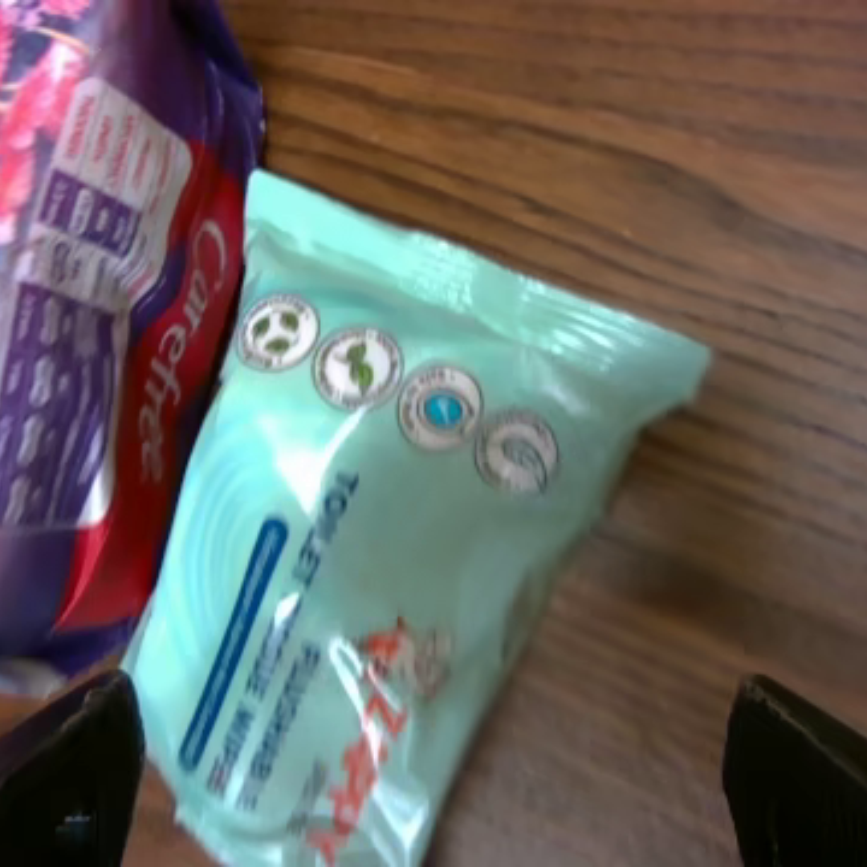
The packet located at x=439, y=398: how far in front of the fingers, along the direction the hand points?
1.8 in.
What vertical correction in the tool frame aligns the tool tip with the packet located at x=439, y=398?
Up: 0.9 in.
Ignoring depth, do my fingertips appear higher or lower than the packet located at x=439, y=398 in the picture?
Lower.
